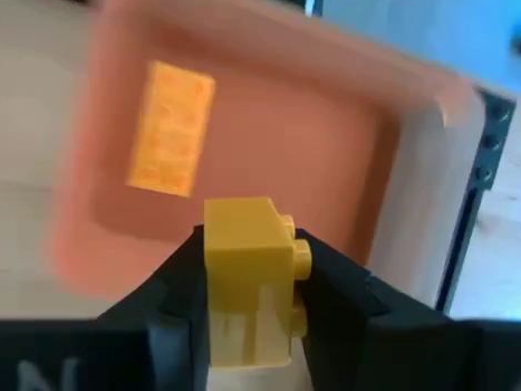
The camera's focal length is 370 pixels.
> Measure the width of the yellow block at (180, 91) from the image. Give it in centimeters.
3.8 cm
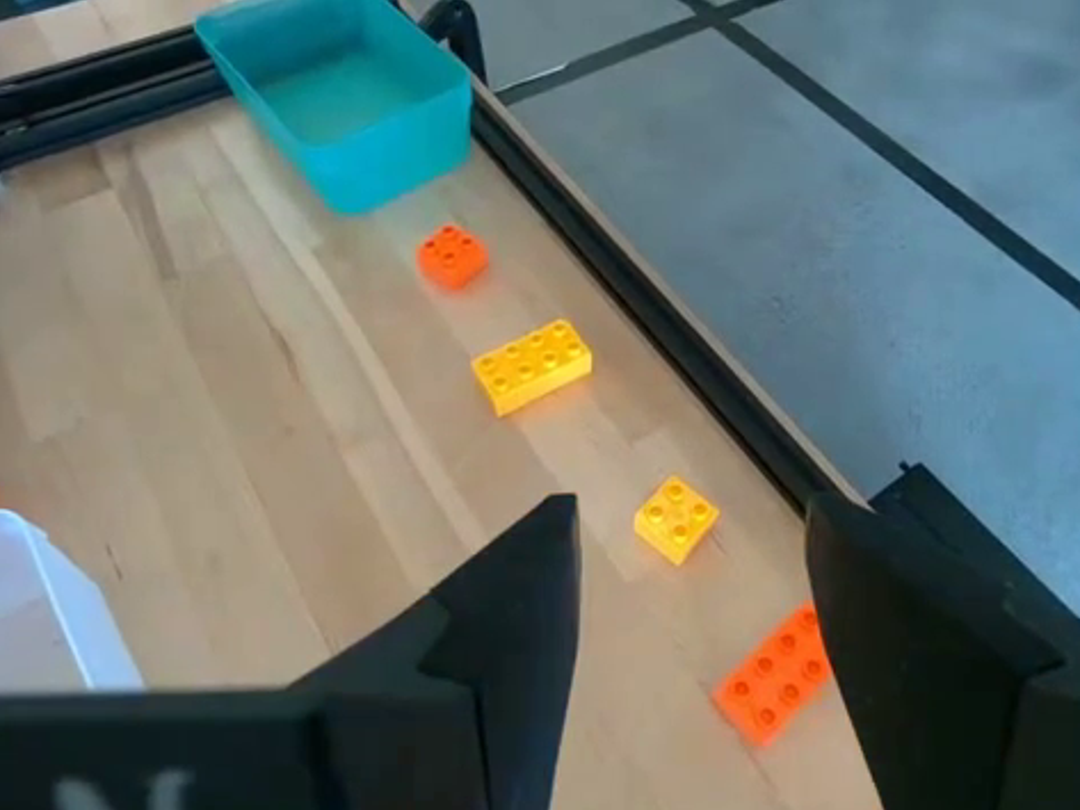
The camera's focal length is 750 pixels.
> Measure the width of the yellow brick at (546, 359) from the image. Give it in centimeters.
3.7 cm
